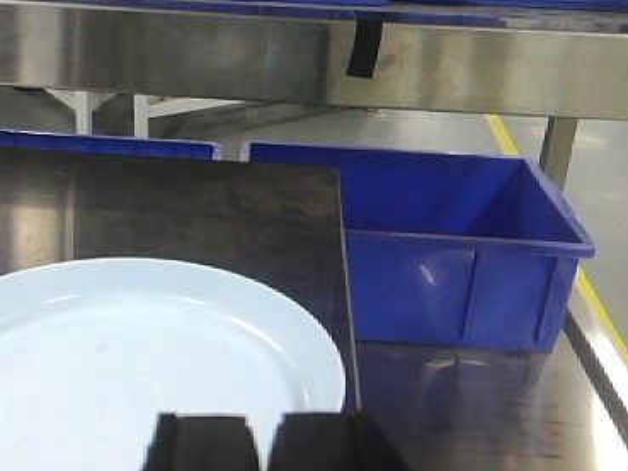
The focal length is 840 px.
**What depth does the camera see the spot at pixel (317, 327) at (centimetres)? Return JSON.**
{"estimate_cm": 36.2}

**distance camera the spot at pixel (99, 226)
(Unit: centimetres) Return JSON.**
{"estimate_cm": 50.1}

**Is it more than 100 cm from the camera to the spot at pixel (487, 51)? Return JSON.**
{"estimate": false}

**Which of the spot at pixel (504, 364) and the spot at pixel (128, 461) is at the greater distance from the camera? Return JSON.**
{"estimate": "spot at pixel (504, 364)"}

